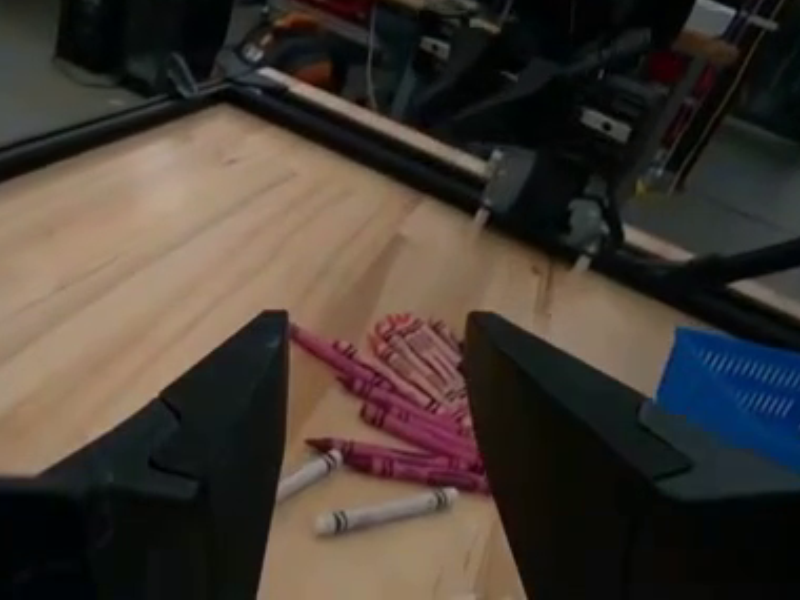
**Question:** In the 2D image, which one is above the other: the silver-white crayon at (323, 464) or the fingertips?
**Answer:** The fingertips.

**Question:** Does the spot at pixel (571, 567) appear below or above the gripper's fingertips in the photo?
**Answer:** Below.

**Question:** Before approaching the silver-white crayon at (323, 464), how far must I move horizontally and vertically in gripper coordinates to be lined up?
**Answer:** 0.9 cm left / 17.2 cm down.

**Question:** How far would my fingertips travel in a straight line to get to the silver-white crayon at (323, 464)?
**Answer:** About 25.1 cm.

